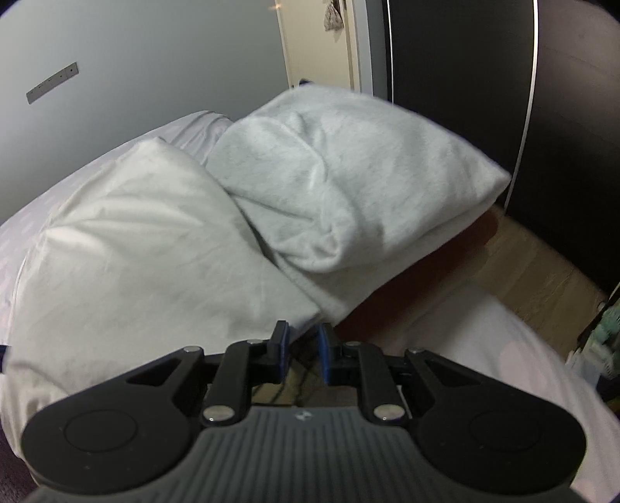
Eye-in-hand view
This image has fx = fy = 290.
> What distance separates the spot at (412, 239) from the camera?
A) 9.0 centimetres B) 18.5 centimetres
B
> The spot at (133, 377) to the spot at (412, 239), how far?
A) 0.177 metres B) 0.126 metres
A
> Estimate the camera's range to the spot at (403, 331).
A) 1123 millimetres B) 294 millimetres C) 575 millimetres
B
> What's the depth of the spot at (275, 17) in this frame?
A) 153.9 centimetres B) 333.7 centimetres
A
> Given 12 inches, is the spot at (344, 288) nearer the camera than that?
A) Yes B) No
A
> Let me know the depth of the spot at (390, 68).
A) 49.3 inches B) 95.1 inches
A
